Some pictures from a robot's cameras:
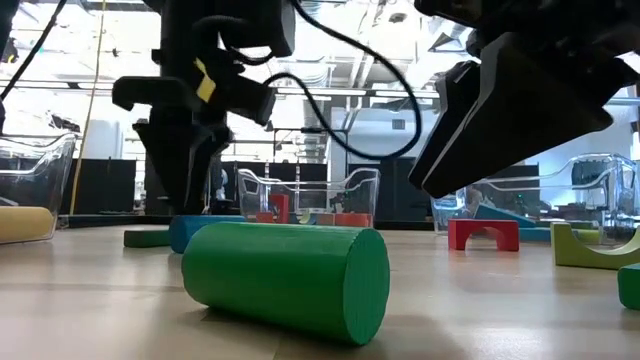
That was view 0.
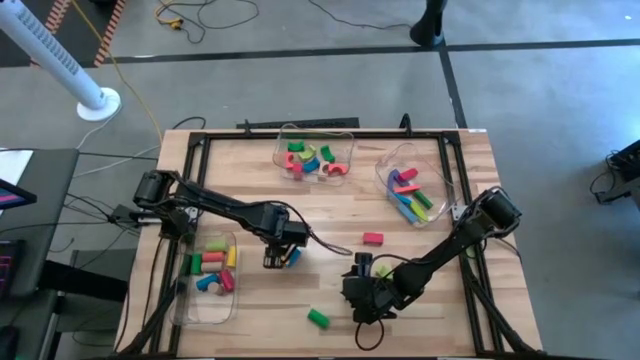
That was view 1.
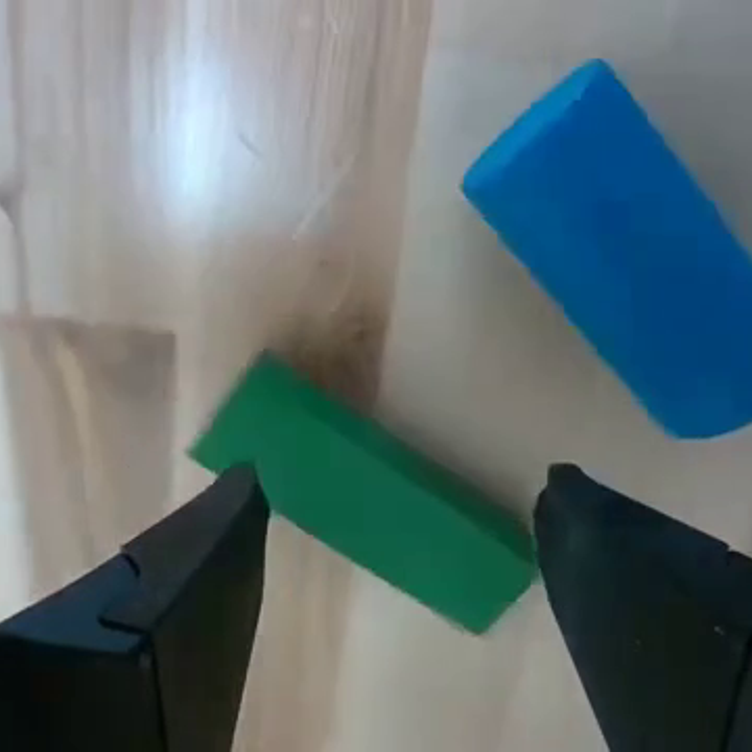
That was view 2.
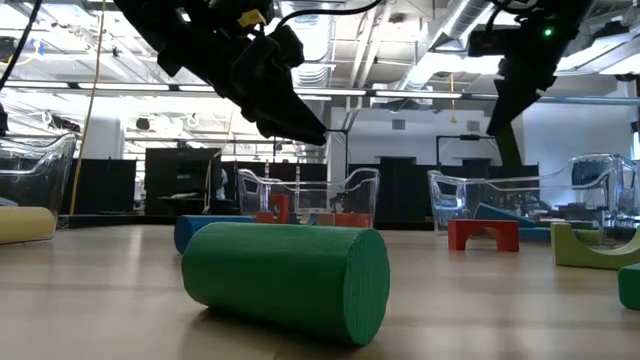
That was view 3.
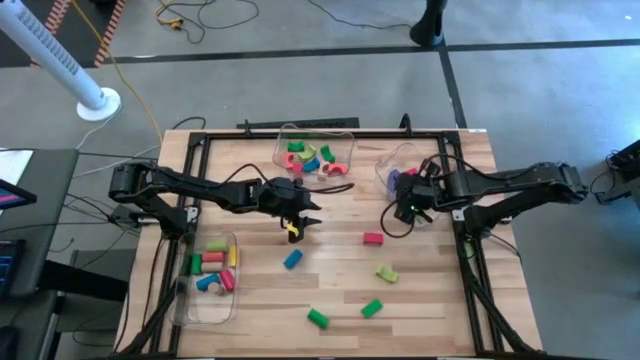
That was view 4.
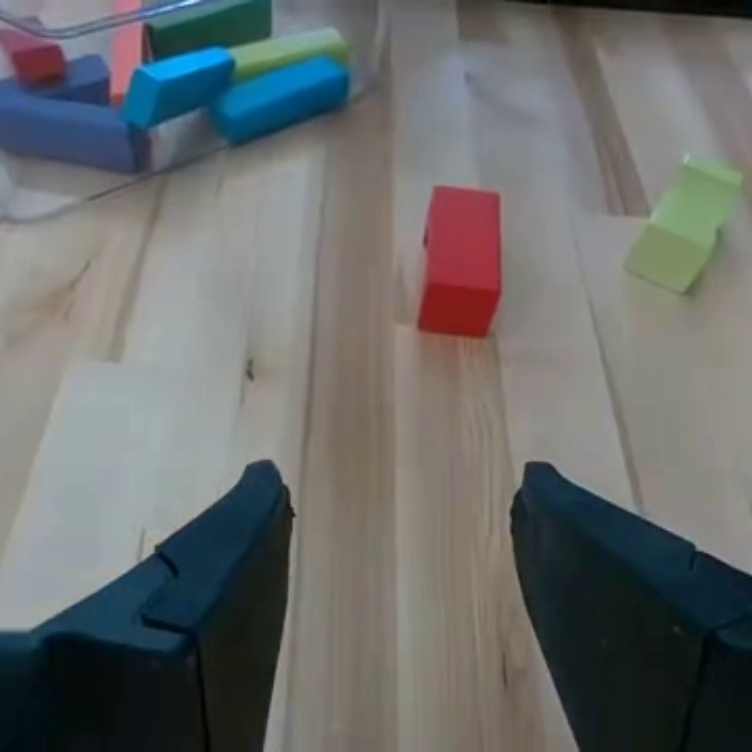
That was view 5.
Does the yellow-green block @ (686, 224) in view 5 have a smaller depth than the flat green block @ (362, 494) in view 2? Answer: no
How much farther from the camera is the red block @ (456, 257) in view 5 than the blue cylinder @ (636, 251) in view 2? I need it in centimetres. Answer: 16.6cm
